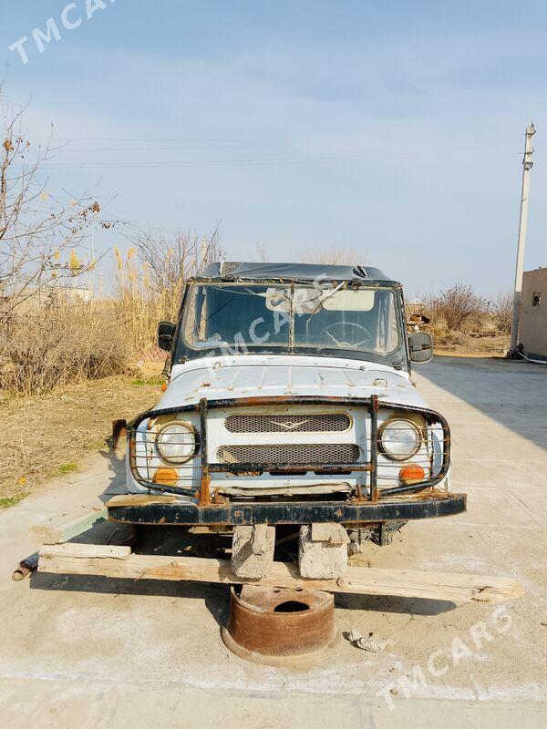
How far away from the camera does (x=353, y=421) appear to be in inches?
130

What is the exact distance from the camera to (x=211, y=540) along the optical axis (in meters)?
4.38

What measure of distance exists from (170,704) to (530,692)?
1.68m

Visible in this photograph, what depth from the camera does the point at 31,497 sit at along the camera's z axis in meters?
5.43

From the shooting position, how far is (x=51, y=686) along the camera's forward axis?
9.04 ft

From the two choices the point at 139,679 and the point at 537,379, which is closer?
the point at 139,679

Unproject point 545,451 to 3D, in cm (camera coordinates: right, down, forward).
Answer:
(342, 109, 734)

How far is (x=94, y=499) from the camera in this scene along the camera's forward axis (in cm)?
535

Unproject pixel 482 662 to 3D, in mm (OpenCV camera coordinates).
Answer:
(1083, 1541, 3027)

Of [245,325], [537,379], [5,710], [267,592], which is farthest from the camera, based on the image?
[537,379]

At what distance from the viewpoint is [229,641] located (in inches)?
122

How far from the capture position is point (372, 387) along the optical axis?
3574 mm

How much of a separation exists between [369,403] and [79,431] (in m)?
5.54

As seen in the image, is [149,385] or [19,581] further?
[149,385]

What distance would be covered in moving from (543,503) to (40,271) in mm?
6711

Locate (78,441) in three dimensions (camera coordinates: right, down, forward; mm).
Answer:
(-2419, 957, 7266)

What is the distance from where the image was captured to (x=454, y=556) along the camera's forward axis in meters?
4.27

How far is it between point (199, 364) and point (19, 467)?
9.53 ft

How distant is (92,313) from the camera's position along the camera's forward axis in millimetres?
11289

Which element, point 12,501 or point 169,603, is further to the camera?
point 12,501

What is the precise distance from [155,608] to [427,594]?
5.38 feet

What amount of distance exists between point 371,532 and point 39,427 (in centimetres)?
553

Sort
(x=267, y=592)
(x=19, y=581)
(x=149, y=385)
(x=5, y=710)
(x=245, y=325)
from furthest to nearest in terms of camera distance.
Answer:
(x=149, y=385), (x=245, y=325), (x=19, y=581), (x=267, y=592), (x=5, y=710)
